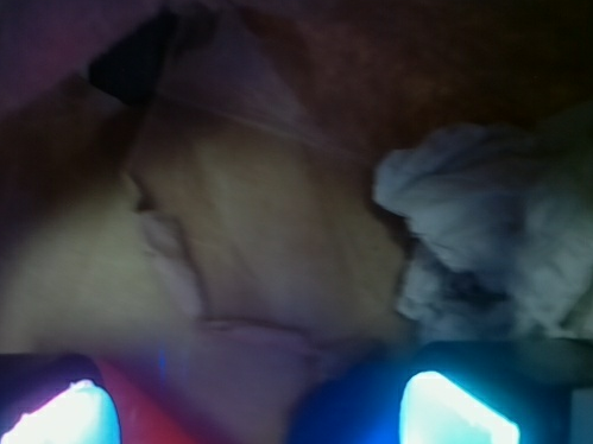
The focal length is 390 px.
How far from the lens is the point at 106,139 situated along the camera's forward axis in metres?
0.089

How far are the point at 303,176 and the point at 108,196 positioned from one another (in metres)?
0.048

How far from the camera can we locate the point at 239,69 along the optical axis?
0.092 meters

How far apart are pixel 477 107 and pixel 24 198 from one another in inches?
4.29

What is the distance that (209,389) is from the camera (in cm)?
8.8

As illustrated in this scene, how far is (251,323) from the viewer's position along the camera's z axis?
9.3 centimetres

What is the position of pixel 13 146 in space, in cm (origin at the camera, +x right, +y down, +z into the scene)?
(-6.2, -1.7, 7.9)

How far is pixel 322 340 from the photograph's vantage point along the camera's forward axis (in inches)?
3.80

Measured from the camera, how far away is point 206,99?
94 millimetres

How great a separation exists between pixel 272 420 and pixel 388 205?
58 millimetres

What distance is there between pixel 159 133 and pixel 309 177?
0.039 metres

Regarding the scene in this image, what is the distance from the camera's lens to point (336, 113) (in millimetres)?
102

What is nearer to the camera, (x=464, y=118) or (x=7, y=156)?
(x=7, y=156)

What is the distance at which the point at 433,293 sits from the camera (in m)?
0.096

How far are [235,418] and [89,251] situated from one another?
0.171ft

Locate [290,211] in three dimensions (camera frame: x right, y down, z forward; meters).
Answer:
(-0.001, -0.003, 0.100)

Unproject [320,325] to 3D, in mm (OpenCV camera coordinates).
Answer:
(6, 26, 97)

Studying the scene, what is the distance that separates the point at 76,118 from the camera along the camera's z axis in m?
0.086

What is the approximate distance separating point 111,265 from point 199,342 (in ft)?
0.091
